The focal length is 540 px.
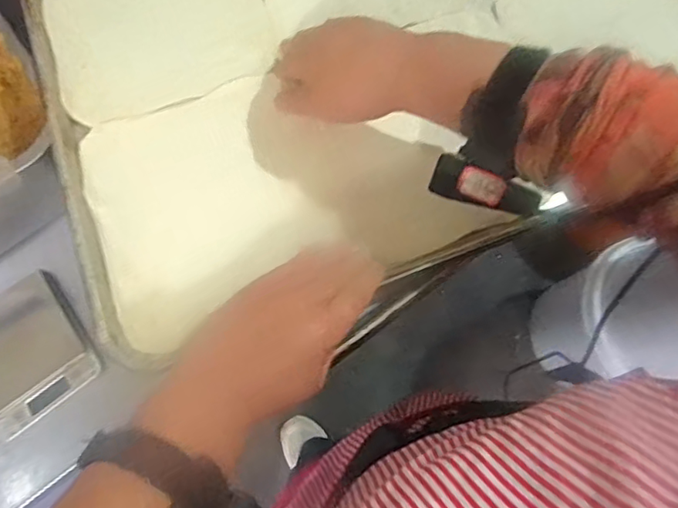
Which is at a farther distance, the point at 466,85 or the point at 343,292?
the point at 343,292

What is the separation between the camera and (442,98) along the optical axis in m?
0.335

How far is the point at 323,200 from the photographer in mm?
432

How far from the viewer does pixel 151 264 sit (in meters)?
0.413

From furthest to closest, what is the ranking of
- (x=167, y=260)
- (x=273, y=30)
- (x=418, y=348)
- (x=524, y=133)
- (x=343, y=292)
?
(x=418, y=348), (x=273, y=30), (x=167, y=260), (x=343, y=292), (x=524, y=133)

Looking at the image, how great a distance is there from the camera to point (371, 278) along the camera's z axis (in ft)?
1.255

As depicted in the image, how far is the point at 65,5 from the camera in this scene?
45.2 cm

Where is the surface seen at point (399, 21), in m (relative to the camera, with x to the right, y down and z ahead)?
(0.056, -0.212, 0.468)

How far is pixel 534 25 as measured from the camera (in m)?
0.473

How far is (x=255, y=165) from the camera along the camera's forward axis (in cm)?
43.5

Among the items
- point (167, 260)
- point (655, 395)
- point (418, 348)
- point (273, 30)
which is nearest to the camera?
point (655, 395)

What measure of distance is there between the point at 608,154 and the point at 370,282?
0.169 meters

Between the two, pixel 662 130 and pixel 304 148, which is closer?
pixel 662 130

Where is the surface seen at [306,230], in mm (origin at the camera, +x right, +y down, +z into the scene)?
(-26, -20, 432)

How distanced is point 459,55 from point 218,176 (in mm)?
214

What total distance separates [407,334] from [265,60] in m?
0.859

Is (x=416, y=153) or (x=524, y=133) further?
(x=416, y=153)

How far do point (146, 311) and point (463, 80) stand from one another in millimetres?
279

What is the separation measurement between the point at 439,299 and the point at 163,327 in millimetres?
861

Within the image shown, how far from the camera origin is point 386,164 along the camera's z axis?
43.5 centimetres

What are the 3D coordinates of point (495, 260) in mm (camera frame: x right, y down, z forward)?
(326, 8, 1148)

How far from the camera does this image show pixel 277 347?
1.095 ft

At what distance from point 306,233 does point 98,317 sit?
165 mm
